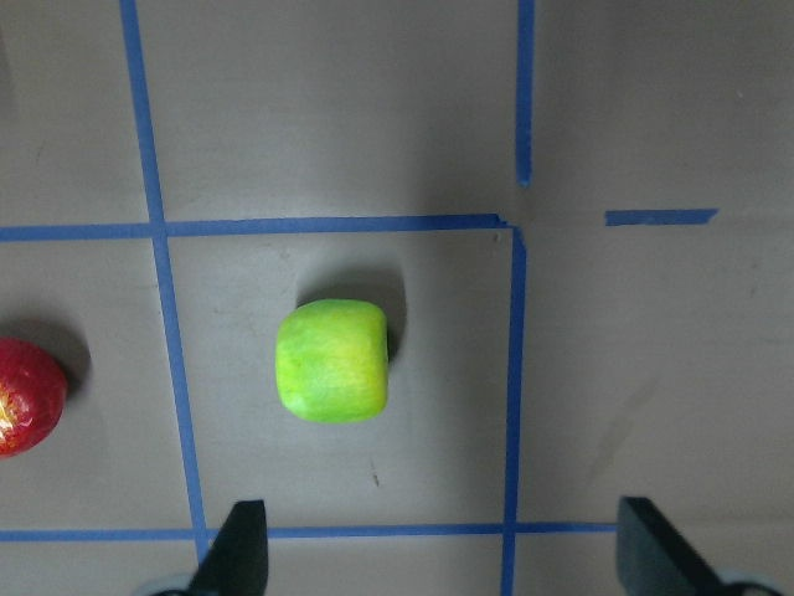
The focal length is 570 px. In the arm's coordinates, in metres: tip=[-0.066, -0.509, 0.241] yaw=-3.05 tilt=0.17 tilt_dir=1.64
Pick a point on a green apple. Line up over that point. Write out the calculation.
Green apple: at (331, 356)
Spot straight below the gripper: (419, 288)
Gap right in the picture: about -0.052 m
Gap up in the picture: about -0.022 m
Picture right, in the arm's axes = (cos(yaw), sin(yaw)) = (cos(-3.05), sin(-3.05)) = (-0.996, -0.091)
Picture up, in the arm's axes = (-sin(yaw), cos(yaw)) = (0.091, -0.996)
Move = gap right * picture right + gap up * picture up = -0.052 * (-0.996, -0.091) + (-0.022) * (0.091, -0.996) = (0.050, 0.027) m
New position = tip + move = (-0.066, -0.509) + (0.050, 0.027) = (-0.016, -0.482) m
Distance to move = sqrt(0.050^2 + 0.027^2) = 0.057 m
Already lined up (within 0.02 m)? 0.057 >= 0.02, so no
